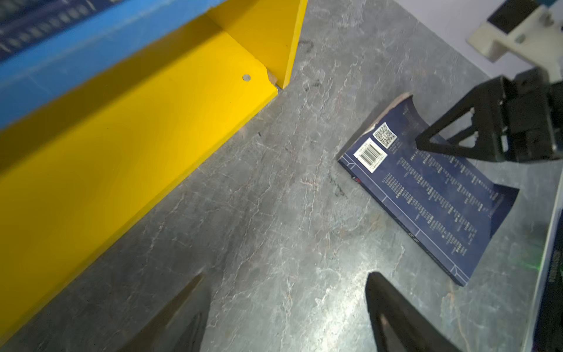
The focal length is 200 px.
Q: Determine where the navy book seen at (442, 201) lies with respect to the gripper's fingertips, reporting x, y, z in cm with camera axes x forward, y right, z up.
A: (14.6, 19.3, 2.0)
